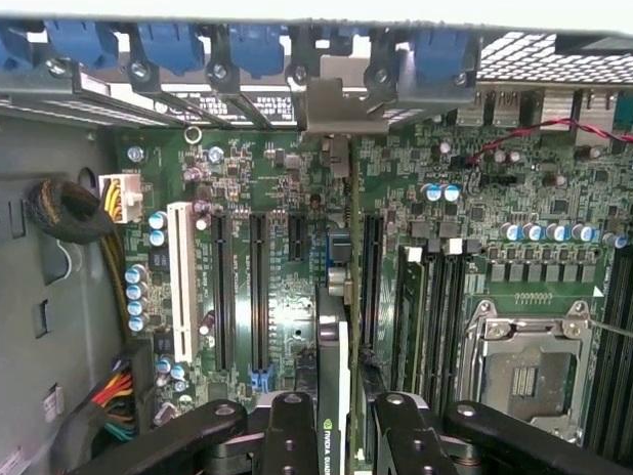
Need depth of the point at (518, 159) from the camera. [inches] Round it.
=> 8
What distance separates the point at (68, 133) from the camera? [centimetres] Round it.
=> 18
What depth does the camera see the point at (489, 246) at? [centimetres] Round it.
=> 22
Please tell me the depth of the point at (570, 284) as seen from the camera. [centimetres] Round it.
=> 23
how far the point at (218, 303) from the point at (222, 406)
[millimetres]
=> 129
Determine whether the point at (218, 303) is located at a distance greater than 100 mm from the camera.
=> Yes.
